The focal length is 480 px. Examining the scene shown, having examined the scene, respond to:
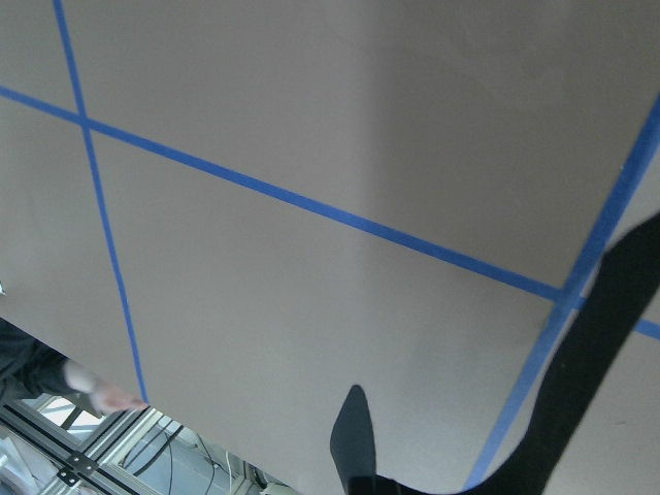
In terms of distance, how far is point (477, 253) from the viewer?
1.000 ft

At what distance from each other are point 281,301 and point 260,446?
0.252 meters

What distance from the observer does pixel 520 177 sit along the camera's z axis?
10.55 inches

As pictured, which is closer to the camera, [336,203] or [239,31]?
[239,31]

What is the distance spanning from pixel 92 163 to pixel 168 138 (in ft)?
0.367

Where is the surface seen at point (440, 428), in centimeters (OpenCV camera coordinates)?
(9.5, 15.7, 40.8)

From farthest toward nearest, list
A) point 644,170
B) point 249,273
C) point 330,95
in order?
point 249,273
point 330,95
point 644,170

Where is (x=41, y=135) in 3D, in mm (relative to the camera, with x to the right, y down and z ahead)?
(-277, -106, 456)

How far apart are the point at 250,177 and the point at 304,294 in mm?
108

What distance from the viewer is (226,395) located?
0.549m

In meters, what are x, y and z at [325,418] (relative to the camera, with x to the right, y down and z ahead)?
(-0.005, 0.174, 0.480)

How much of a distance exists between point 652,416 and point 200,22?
1.281ft

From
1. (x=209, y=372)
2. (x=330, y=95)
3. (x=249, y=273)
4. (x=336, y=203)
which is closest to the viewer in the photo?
(x=330, y=95)

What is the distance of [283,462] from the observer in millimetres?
570

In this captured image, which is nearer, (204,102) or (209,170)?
(204,102)

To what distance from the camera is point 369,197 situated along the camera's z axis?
32.1 cm

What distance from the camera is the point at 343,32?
272 mm

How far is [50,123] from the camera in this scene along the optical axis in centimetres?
44.0

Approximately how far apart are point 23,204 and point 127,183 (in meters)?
0.199

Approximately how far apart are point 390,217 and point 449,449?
0.229 meters

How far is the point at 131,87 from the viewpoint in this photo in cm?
37.0

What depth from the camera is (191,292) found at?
1.561ft
